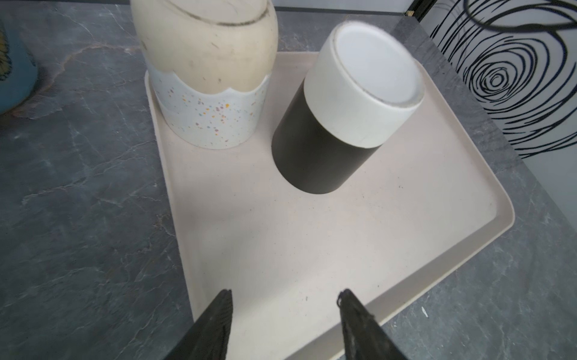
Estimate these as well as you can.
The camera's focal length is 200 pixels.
Tap the black-and-white mug @ (328, 124) on its left side, camera view. Does the black-and-white mug @ (328, 124) end up closer or farther, relative to the cream speckled mug @ (212, 62)? -> Farther
If I exchange the positions of the black-and-white mug @ (328, 124) and the cream speckled mug @ (212, 62), which way does the black-and-white mug @ (328, 124) travel in this photo, right or left? -> Left
